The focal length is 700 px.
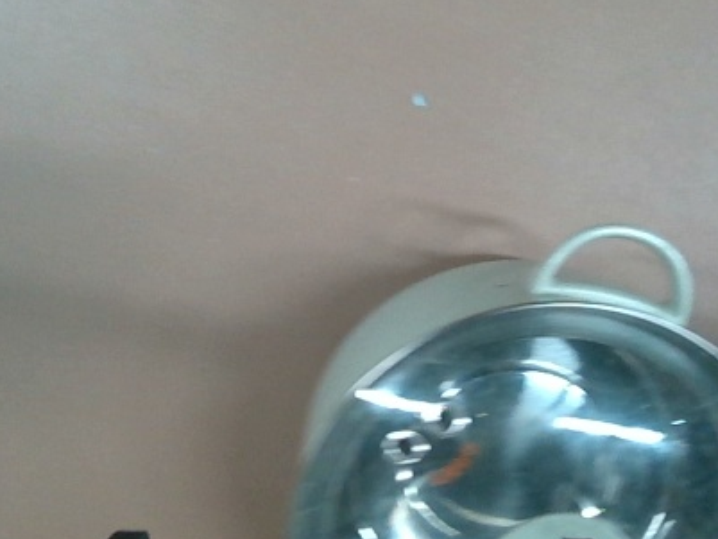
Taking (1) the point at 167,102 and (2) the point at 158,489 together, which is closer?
(1) the point at 167,102

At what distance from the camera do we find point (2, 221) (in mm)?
434

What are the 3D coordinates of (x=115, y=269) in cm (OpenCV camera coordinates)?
(-14.9, 0.1, 43.7)

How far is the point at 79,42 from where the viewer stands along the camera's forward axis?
419 mm

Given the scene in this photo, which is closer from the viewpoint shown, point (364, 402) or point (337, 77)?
point (364, 402)

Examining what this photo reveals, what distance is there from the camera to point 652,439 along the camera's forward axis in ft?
1.257

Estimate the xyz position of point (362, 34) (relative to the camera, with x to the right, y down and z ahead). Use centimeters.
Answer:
(0.3, -13.6, 41.4)

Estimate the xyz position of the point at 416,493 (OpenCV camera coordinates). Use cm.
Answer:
(3.4, 13.1, 39.7)

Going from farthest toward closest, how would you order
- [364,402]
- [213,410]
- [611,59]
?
1. [213,410]
2. [611,59]
3. [364,402]

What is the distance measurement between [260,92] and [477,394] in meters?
0.221

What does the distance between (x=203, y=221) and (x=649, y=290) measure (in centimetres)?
28.1

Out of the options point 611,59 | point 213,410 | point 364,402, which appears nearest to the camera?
point 364,402

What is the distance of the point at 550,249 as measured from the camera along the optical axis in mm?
428

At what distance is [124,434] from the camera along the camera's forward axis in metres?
0.451

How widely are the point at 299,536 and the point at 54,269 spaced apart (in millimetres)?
238

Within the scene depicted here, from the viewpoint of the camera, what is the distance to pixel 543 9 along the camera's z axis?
40.9 cm

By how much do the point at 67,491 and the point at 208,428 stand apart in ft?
0.342

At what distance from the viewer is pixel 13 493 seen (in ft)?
1.505

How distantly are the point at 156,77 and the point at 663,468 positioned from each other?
0.371 m

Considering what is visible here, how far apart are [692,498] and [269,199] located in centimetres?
29.6

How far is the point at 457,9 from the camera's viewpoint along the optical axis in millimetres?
411

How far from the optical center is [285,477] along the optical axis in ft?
1.483
